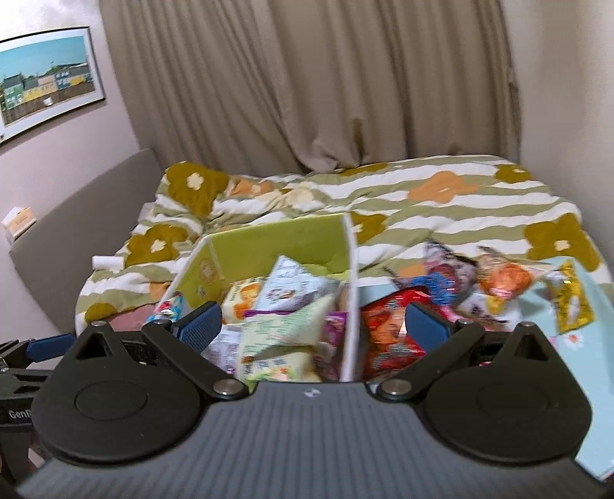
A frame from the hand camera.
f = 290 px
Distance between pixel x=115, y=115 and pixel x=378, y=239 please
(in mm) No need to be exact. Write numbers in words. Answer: One thousand five hundred sixty-one millimetres
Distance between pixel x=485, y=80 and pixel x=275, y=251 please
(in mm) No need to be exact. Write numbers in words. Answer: One thousand three hundred seventy-eight millimetres
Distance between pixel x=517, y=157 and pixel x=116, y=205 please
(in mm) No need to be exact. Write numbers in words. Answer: Two thousand sixty-four millimetres
